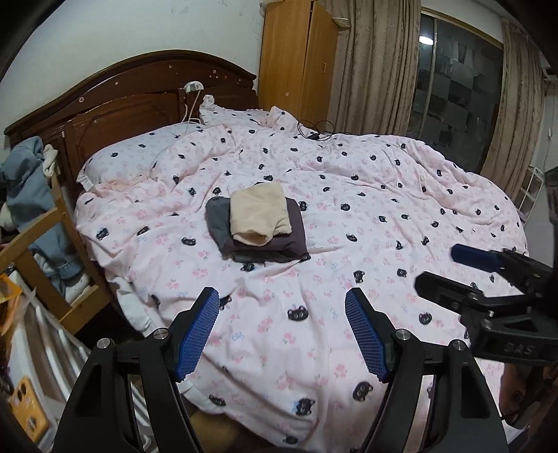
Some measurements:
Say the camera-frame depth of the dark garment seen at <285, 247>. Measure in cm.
Maybe 40.1 cm.
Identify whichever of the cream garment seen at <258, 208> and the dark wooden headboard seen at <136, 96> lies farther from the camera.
It's the dark wooden headboard.
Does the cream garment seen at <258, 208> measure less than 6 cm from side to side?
no
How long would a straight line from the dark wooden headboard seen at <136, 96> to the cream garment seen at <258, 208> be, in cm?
The distance is about 98.3 cm.
